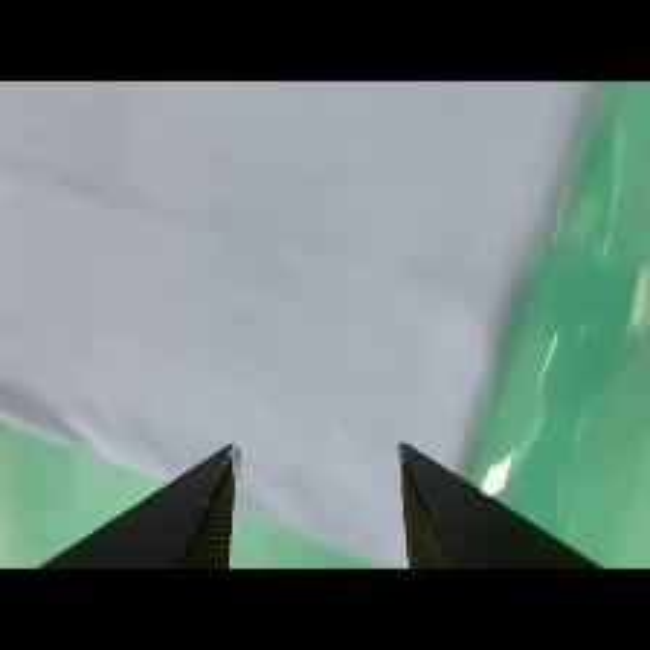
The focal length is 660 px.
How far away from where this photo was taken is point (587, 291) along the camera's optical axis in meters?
0.217

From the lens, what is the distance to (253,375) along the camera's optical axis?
0.267 metres

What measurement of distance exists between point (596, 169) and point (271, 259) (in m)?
0.113

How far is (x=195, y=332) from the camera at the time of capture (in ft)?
0.898

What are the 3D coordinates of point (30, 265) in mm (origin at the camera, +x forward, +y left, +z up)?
(290, 110, 42)

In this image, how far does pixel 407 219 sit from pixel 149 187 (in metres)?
0.103

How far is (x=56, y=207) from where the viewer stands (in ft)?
0.907

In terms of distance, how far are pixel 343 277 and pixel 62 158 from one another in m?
0.125

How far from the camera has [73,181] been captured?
0.270m

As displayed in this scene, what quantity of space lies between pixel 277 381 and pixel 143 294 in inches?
2.67

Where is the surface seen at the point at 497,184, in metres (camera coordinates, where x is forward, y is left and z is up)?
(0.220, -0.071, 0.059)

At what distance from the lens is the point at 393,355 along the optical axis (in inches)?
9.59

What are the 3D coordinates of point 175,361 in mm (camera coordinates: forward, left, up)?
(281, 45, 0)

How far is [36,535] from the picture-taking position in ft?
1.118

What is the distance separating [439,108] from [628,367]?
10.5 centimetres

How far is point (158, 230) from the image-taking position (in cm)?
26.7

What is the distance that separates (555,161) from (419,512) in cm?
13.2

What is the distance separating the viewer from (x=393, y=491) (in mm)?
261
